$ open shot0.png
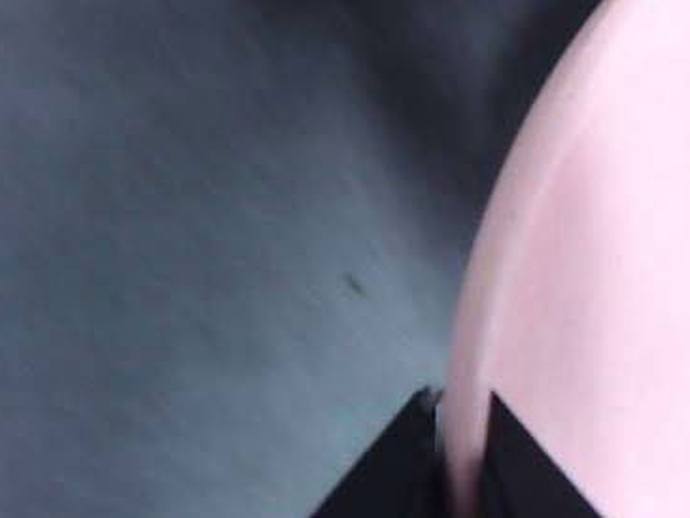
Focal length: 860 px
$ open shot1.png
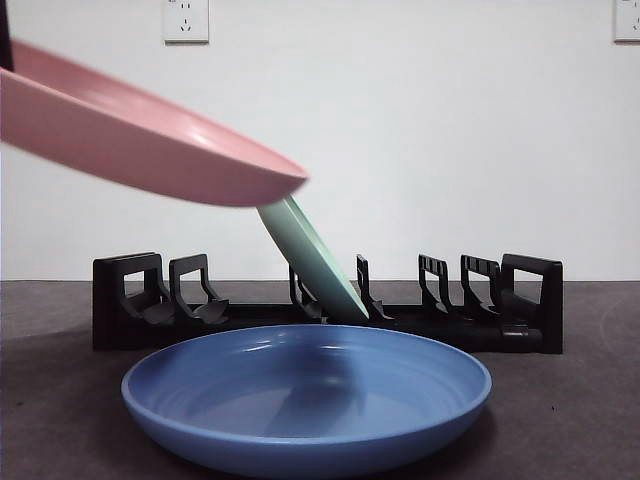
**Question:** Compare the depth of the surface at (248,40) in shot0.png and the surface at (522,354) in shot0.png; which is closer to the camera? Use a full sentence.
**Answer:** Weighing the surface at (248,40) in shot0.png against the surface at (522,354) in shot0.png for camera distance, the nearer is the surface at (522,354) in shot0.png.

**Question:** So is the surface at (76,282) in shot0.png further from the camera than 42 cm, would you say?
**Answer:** No

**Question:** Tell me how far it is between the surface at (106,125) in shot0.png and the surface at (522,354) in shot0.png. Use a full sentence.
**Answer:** Taking depth into account, the surface at (106,125) in shot0.png and the surface at (522,354) in shot0.png are 21.2 cm apart.

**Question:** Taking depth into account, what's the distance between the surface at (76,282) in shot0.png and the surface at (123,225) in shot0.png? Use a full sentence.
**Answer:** Measured point to point, the surface at (76,282) in shot0.png and the surface at (123,225) in shot0.png are 2.5 cm apart.

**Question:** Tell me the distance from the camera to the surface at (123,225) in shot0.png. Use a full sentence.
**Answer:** Seen from the camera, the surface at (123,225) in shot0.png lies at a depth of 31.2 cm.

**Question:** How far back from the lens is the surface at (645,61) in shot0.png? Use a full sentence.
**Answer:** In camera coordinates, the surface at (645,61) in shot0.png has a depth of 15.5 cm.

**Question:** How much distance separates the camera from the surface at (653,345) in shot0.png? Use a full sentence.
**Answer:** From where the picture was taken, the surface at (653,345) in shot0.png is about 16.5 cm away.

